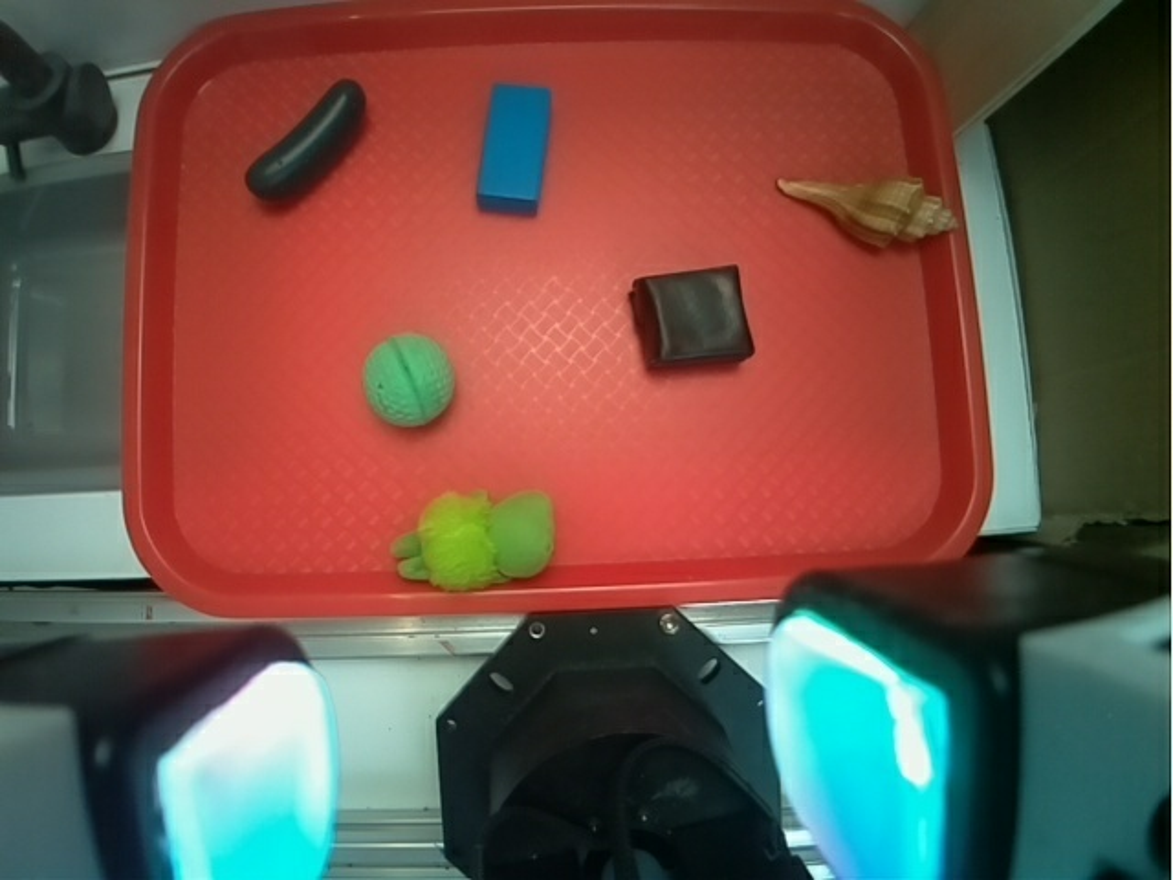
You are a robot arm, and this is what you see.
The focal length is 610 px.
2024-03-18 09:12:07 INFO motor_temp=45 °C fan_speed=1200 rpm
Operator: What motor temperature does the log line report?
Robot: The log line reports a motor temperature of 45 °C.
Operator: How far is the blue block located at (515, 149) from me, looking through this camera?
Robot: The blue block located at (515, 149) is at a depth of 28.1 cm.
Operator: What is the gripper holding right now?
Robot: Nothing
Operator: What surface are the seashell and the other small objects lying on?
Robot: A red plastic tray
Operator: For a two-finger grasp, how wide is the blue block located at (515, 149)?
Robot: The breadth of the blue block located at (515, 149) is about 2.9 cm.
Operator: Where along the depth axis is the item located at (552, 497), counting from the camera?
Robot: The picture puts the item located at (552, 497) at a depth of 28.6 cm.
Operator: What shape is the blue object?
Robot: A rectangular block
